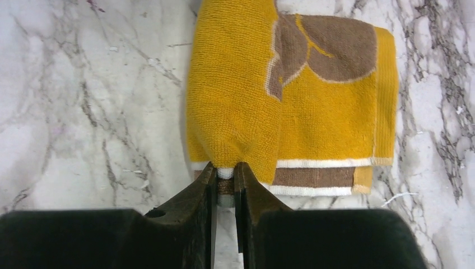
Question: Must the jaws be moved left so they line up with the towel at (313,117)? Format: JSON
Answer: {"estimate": false}

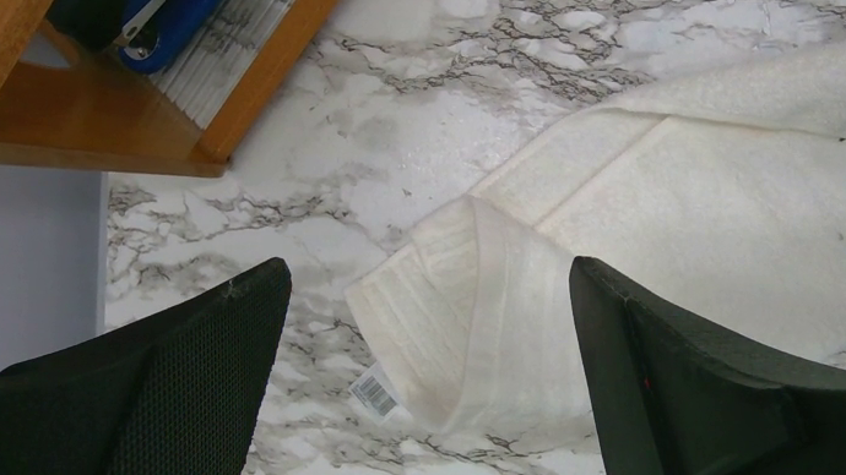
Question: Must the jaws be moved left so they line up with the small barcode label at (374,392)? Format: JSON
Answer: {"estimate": true}

